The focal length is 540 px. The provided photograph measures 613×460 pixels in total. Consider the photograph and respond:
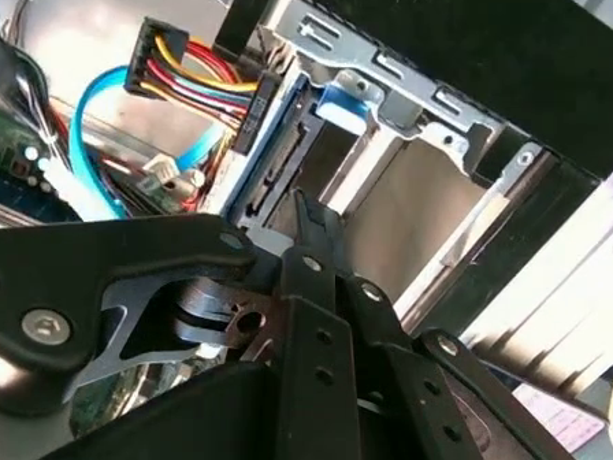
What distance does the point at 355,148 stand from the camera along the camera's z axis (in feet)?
0.638

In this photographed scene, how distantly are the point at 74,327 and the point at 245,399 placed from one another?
0.027 m

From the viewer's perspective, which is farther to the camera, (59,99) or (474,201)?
(59,99)

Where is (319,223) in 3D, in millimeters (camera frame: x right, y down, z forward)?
(3, -2, 148)

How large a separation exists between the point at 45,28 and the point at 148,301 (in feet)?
0.914

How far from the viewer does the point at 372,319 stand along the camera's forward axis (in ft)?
0.387

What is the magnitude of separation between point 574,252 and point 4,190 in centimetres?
38.7

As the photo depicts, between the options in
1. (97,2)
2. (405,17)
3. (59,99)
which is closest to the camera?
(405,17)

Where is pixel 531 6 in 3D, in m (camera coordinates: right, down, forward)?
(0.061, -0.061, 0.156)

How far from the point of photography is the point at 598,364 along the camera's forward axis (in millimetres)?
453

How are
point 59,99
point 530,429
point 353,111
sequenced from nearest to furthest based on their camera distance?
point 530,429 < point 353,111 < point 59,99

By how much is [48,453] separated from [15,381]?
1.1 cm

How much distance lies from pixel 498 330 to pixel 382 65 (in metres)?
0.320

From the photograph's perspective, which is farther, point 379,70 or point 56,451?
point 379,70

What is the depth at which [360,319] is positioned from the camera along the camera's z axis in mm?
116

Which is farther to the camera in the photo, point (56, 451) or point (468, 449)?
point (468, 449)

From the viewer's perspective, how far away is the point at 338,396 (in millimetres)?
80

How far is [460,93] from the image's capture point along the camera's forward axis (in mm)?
170

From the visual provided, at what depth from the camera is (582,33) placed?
0.527 ft

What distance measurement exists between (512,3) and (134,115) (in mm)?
246

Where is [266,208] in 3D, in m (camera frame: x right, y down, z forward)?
(-0.015, -0.008, 0.203)

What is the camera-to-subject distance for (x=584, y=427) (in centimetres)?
47.4

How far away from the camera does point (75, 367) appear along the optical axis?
0.068 m
